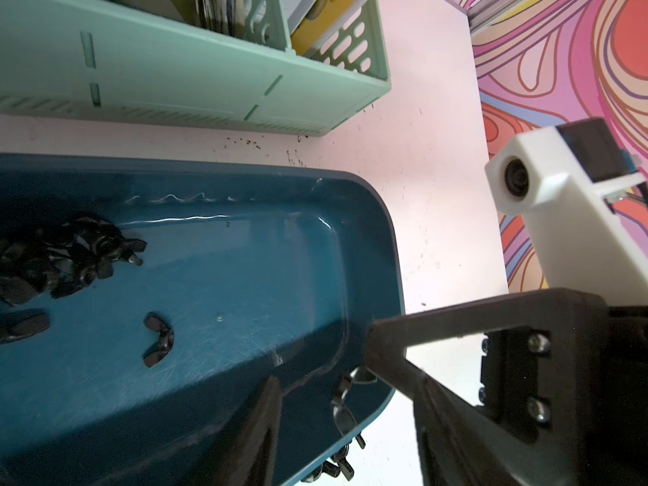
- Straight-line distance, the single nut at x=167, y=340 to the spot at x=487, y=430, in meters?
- About 0.173 meters
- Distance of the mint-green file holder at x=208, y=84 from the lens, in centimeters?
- About 14.8 centimeters
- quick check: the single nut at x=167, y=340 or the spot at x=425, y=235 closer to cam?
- The single nut at x=167, y=340
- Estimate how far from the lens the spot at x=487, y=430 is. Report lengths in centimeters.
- About 9.0 centimeters
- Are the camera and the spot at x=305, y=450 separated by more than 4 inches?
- Yep
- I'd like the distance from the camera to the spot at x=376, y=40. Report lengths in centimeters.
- About 18.8 centimeters
